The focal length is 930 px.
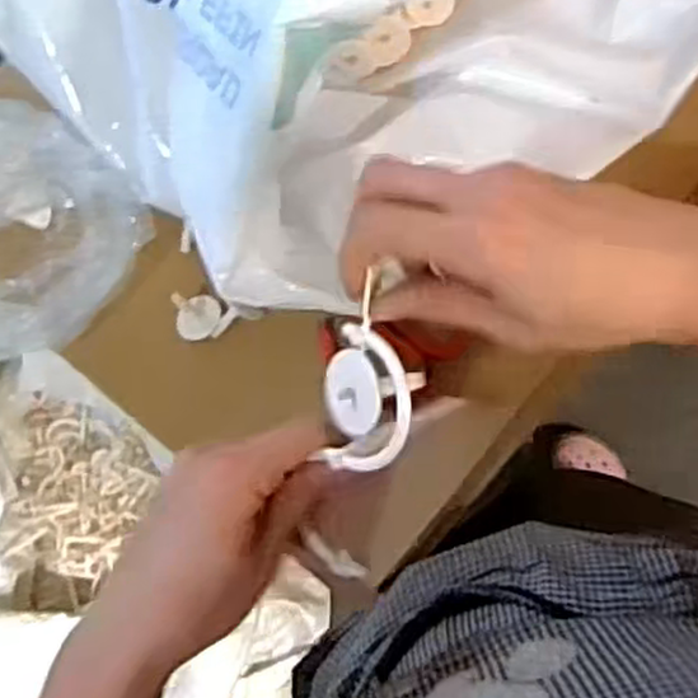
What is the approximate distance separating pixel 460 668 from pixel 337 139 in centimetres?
38.4

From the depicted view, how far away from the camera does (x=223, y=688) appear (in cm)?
118.8

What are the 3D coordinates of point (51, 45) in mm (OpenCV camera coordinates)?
(-201, -206, 636)

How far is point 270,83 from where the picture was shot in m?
0.48

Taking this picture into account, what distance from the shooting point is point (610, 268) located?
12.85 inches

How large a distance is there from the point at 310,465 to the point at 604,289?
14.2 centimetres

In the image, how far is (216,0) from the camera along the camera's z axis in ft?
1.62

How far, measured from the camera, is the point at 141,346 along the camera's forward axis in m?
0.77

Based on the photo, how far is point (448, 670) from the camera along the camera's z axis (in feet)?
1.29

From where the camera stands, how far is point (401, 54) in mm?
662

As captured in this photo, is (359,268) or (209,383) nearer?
(359,268)

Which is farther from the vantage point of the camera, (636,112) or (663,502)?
(663,502)

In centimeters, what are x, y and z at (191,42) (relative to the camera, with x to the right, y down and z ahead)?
(-8.5, -16.7, 50.8)

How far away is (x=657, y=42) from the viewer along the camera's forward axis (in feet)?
2.04

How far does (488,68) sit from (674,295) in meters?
0.37

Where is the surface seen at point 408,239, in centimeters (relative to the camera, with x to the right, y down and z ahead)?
(2.2, -3.9, 33.1)

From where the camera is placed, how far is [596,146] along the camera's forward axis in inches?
25.00

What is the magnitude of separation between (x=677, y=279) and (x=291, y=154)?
36.5 centimetres

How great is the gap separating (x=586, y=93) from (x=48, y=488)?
1.06 m

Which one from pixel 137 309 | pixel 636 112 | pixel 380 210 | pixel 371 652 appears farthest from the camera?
pixel 137 309

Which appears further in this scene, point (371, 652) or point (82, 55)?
point (82, 55)

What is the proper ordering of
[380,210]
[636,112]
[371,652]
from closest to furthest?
[380,210] → [371,652] → [636,112]

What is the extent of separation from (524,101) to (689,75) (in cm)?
11.1
